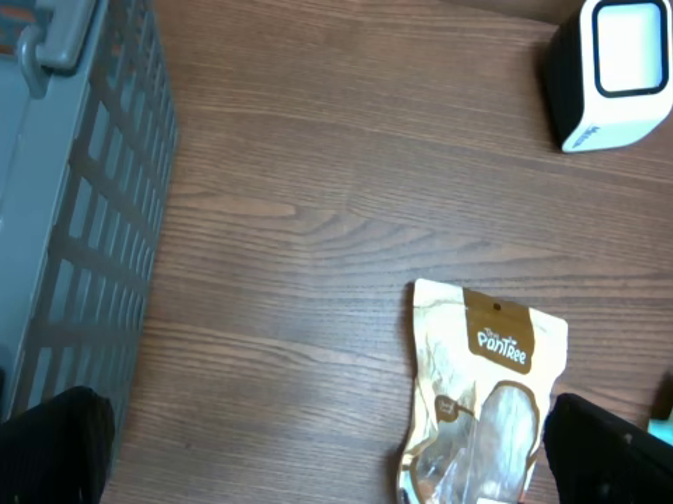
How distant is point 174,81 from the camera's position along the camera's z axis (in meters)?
0.429

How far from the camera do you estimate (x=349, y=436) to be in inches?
15.13

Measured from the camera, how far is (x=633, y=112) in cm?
40.6

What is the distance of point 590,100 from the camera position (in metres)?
0.403

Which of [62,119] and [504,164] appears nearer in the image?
[62,119]

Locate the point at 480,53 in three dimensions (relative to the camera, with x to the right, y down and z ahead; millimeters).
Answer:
(148, -205, 474)

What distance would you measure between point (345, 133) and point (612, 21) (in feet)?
0.817

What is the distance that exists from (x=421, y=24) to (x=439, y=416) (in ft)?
1.260

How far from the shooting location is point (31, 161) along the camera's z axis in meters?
0.153

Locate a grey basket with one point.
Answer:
(2, 210)

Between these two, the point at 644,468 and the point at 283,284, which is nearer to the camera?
the point at 644,468

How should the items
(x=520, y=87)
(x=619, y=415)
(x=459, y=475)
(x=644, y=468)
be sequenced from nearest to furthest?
(x=644, y=468), (x=459, y=475), (x=619, y=415), (x=520, y=87)

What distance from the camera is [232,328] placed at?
390 mm

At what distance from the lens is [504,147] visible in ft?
1.495

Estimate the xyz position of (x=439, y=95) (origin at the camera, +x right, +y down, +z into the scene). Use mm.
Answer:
(103, -157, 459)

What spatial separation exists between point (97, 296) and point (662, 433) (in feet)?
1.549

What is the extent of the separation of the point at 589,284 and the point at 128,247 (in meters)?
0.405

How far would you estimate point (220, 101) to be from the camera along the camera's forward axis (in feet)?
1.412
